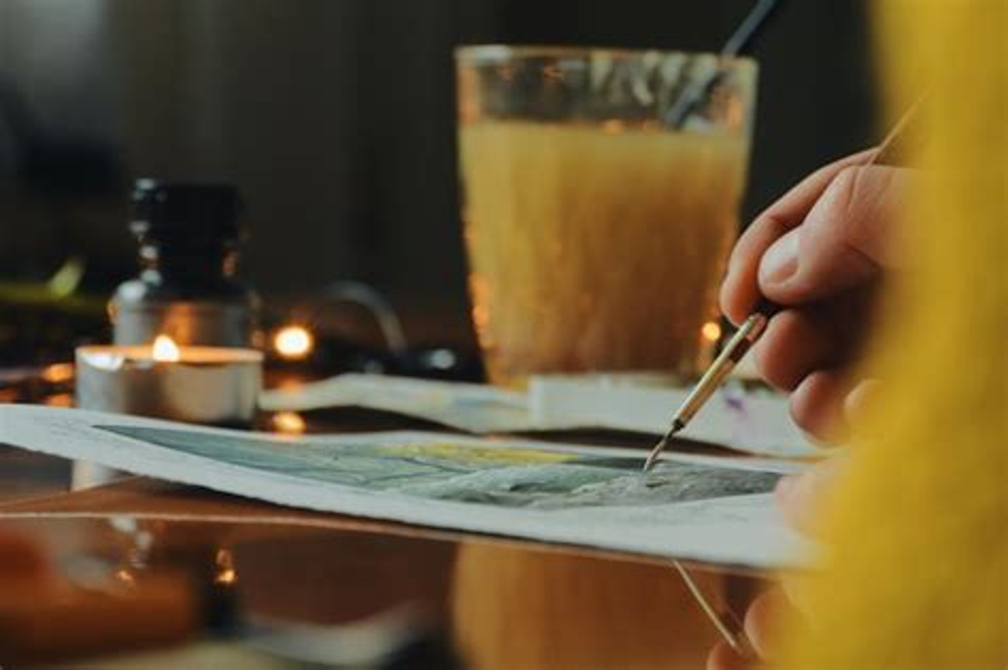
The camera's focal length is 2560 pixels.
Q1. How far is the glass of orange juice at [600, 205] from where the picture was taken?
A. 0.662 metres B. 1.245 metres
A1. A

Q2. What's the depth to the paintbrush at [751, 326]?
A. 0.798 metres B. 0.512 metres
A2. B

Q3. Next, the distance between the small jar at [186, 269] and the glass of orange juice at [600, 205].
A. 0.496 metres B. 0.185 metres C. 0.303 metres D. 0.113 metres
A3. D

Q4. The small jar at [186, 269] is how far from the camera?
A. 0.616 metres B. 1.082 metres
A4. A

Q5. How far away from the viewer does the lit candle at [171, 381] sit?
A. 1.324 metres B. 0.849 metres C. 0.545 metres
A5. C

Q6. Which of the spot at [894, 5] and the jar lid at [186, 211] is the camera farther from?
A. the jar lid at [186, 211] B. the spot at [894, 5]
A6. A

Q7. When you look at this photo, can you tell me which of the two, the spot at [849, 324] or the spot at [456, 522], is positioned farther away from the camera that took it?
A. the spot at [849, 324] B. the spot at [456, 522]
A7. A

Q8. Give me the range from the camera to the spot at [492, 337].
A. 0.332 metres B. 1.399 metres C. 0.162 metres D. 0.682 metres
A8. D

